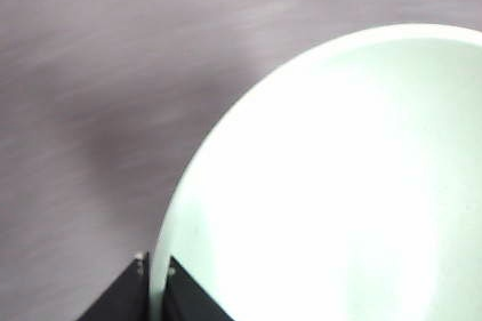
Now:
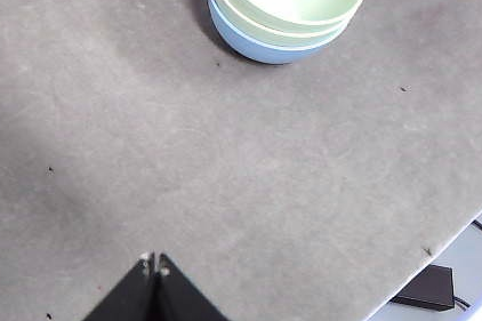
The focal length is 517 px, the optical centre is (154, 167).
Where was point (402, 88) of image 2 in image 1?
out of view
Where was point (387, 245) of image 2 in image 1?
out of view
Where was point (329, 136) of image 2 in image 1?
out of view
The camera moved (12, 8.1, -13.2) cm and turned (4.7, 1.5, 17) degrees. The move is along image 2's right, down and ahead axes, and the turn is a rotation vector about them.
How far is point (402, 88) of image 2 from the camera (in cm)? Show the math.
In image 1: out of view, so can't triangulate
Depth: about 52.1 cm
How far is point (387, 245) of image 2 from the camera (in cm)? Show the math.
In image 1: out of view, so can't triangulate
Depth: about 45.0 cm
